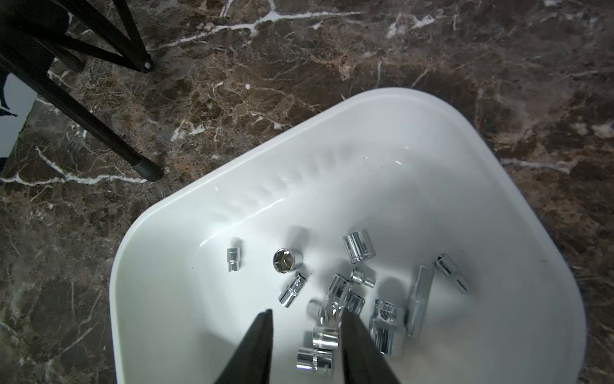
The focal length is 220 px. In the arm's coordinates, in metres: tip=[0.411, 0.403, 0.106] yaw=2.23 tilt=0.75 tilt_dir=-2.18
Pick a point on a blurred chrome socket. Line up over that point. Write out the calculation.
Blurred chrome socket: pixel (327, 313)
Where the gripper would land: (332, 290)
Error right in the image ~ -0.004 m
Error up in the image ~ -0.015 m
Image right, in the arm's axes = (cos(yaw), sin(yaw)) = (cos(2.23), sin(2.23)) = (-0.612, 0.790)
Image up, in the arm's axes = (-sin(yaw), cos(yaw)) = (-0.790, -0.612)
Move = error right * image right + error up * image up = -0.004 * (-0.612, 0.790) + (-0.015) * (-0.790, -0.612) = (0.014, 0.006) m
Goal = tip + move = (0.411, 0.403) + (0.014, 0.006) = (0.425, 0.409) m
Length of the move = sqrt(0.014**2 + 0.006**2) = 0.015 m
Lined up to begin with (within 0.02 m)? 0.015 < 0.02, so yes
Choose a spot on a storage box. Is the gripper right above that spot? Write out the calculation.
Storage box: pixel (332, 172)
Where the gripper would land: (332, 290)
Error right in the image ~ 0.003 m
Error up in the image ~ 0.090 m
Image right, in the arm's axes = (cos(yaw), sin(yaw)) = (cos(2.23), sin(2.23)) = (-0.612, 0.790)
Image up, in the arm's axes = (-sin(yaw), cos(yaw)) = (-0.790, -0.612)
Move = error right * image right + error up * image up = 0.003 * (-0.612, 0.790) + 0.090 * (-0.790, -0.612) = (-0.073, -0.053) m
Goal = tip + move = (0.411, 0.403) + (-0.073, -0.053) = (0.338, 0.350) m
Length of the move = sqrt((-0.073)**2 + (-0.053)**2) = 0.090 m
Lined up (within 0.02 m)? 0.090 >= 0.02, so no
